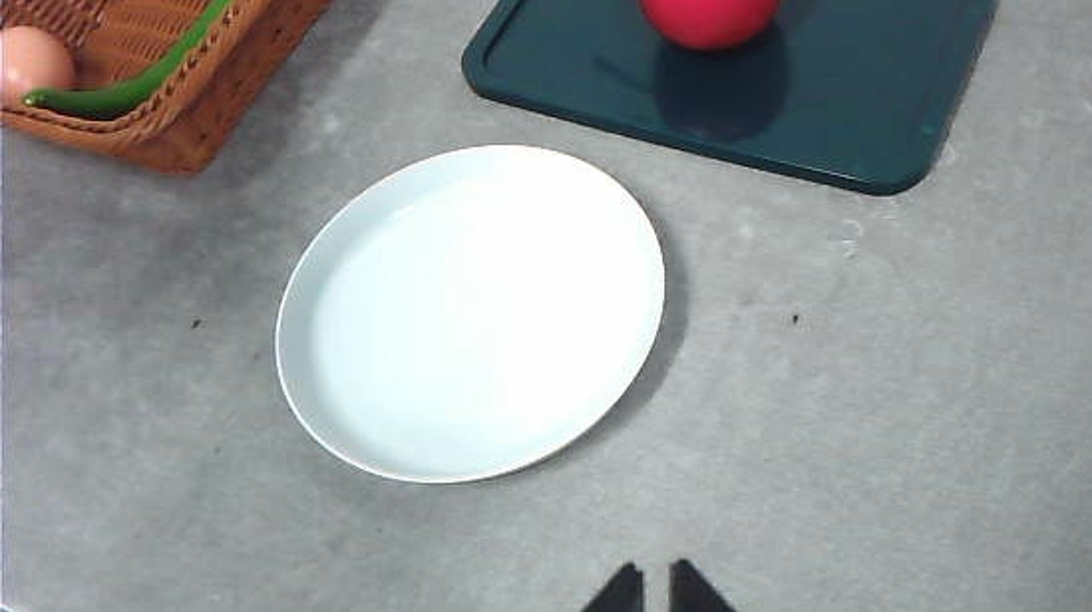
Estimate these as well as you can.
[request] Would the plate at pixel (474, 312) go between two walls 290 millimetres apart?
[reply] Yes
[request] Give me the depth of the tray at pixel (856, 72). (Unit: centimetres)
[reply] The camera is 47.0 centimetres from the tray at pixel (856, 72).
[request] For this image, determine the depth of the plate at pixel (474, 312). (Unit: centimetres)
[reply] 43.4 centimetres.
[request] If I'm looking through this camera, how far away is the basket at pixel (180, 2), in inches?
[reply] Roughly 22.7 inches from the viewpoint.
